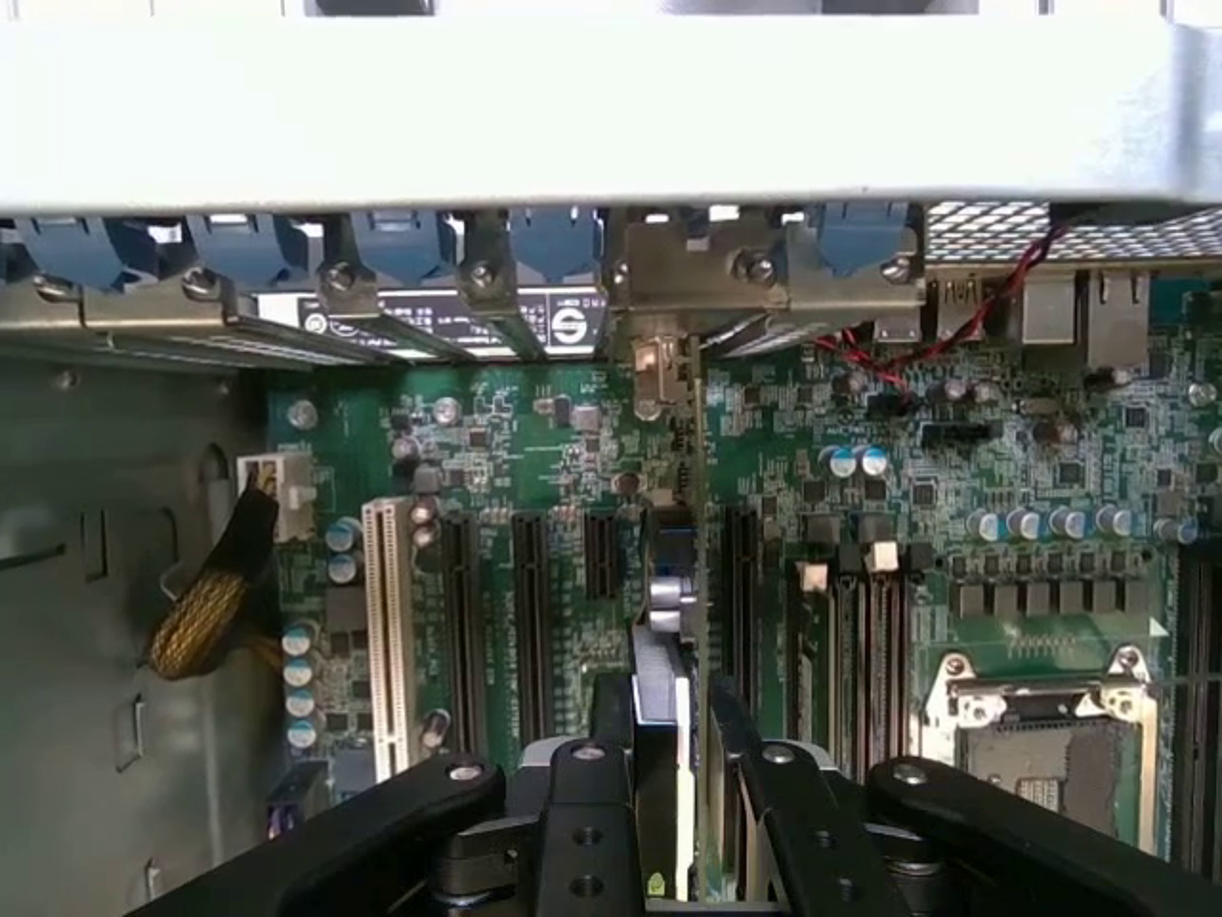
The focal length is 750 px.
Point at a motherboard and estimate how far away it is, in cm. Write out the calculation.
Location: (944, 554)
Edges: (279, 568), (1182, 568)
Apparent span = 1182 - 279 = 903 px
True span: about 27.5 cm
Distance = focal length * true span / apparent span = 750 * 27.5 / 903 = 22.8 cm
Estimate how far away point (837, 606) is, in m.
0.22
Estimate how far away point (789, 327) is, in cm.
12.9
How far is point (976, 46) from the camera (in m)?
0.07
